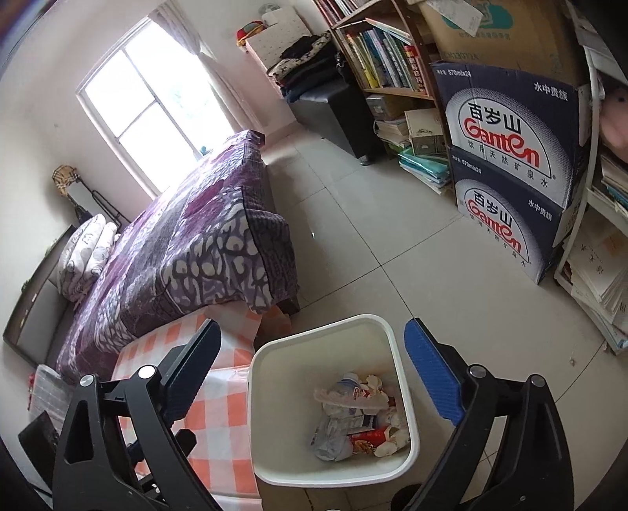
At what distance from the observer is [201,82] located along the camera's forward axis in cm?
173.9

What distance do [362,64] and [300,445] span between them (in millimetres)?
1158

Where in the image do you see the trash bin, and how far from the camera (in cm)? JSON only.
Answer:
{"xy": [366, 357], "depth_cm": 38.7}

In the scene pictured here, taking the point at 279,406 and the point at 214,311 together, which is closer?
the point at 279,406

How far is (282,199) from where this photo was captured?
4.241 feet

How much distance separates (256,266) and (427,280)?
44.1cm

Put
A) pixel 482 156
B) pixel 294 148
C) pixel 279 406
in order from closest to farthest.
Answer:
pixel 279 406 → pixel 482 156 → pixel 294 148

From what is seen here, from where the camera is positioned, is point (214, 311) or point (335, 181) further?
point (335, 181)

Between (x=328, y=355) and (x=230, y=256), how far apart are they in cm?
29.9

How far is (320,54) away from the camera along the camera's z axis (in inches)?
47.51

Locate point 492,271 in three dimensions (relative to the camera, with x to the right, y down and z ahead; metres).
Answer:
(0.468, 0.037, 0.509)

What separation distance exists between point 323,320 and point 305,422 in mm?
320

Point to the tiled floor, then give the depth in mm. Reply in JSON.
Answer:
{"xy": [353, 244], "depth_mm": 820}

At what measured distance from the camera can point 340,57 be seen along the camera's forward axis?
74.2 centimetres

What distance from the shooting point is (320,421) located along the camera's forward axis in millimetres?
430

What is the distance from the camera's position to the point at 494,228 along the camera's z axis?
1.698 feet

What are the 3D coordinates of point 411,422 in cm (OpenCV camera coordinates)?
(10.6, 17.9, 20.1)

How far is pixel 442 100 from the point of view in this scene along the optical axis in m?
0.45

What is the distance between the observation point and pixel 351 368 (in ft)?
1.35
